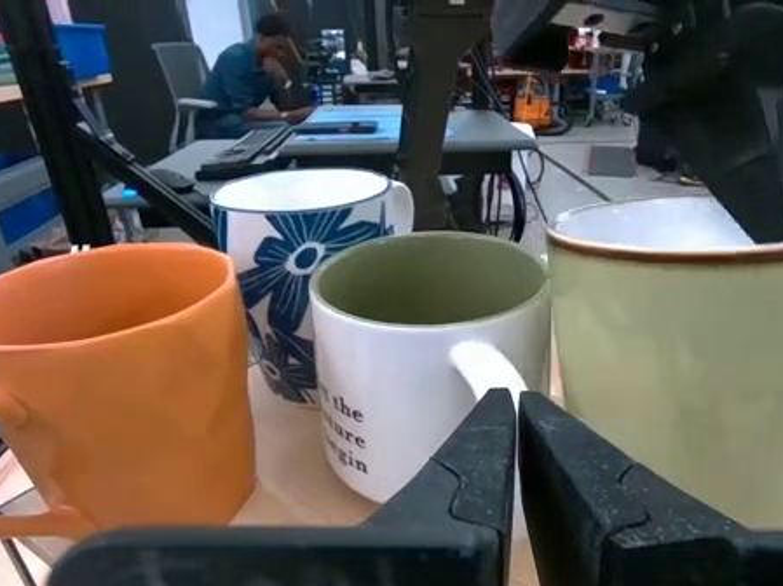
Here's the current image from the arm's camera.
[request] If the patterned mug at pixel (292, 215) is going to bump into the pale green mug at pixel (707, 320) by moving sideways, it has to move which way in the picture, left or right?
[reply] Right
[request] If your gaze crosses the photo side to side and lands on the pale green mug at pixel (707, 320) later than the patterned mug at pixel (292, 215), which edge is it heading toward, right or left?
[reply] Right
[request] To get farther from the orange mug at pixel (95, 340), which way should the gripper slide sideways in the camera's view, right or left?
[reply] Right
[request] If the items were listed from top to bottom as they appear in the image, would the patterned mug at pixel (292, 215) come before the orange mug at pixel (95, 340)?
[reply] Yes
